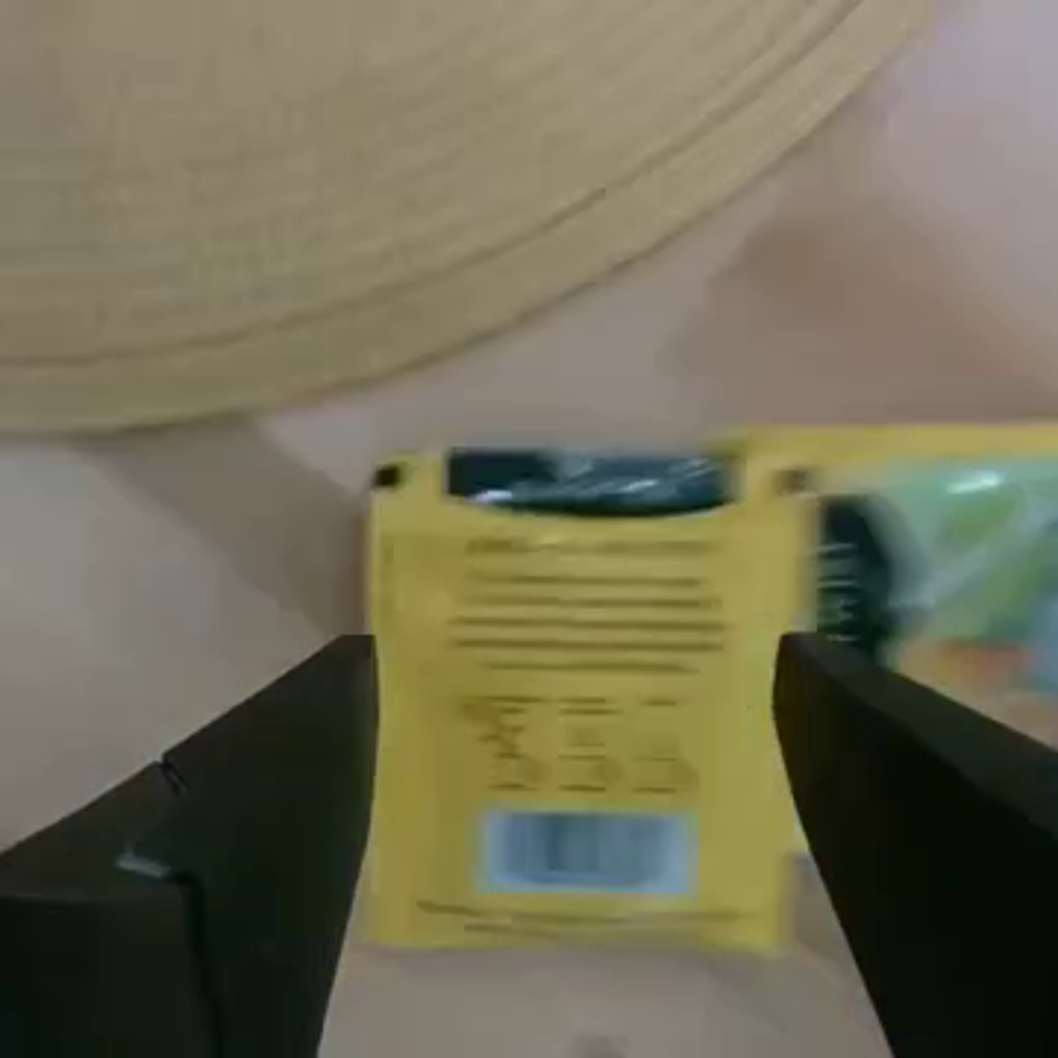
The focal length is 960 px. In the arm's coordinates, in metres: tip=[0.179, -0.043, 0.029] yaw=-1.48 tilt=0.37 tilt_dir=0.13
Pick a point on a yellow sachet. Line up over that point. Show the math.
Yellow sachet: pixel (589, 706)
Spot straight below the gripper: (579, 649)
Error right in the image ≈ 0.002 m
Error up in the image ≈ -0.009 m
Image right, in the arm's axes = (cos(yaw), sin(yaw)) = (cos(-1.48), sin(-1.48)) = (0.091, -0.996)
Image up, in the arm's axes = (-sin(yaw), cos(yaw)) = (0.996, 0.091)
Move = error right * image right + error up * image up = 0.002 * (0.091, -0.996) + (-0.009) * (0.996, 0.091) = (-0.009, -0.003) m
Goal = tip + move = (0.179, -0.043) + (-0.009, -0.003) = (0.170, -0.046) m
Length of the move = sqrt((-0.009)^2 + (-0.003)^2) = 0.009 m
Lined up before the move (within 0.02 m)? 0.009 < 0.02, so yes
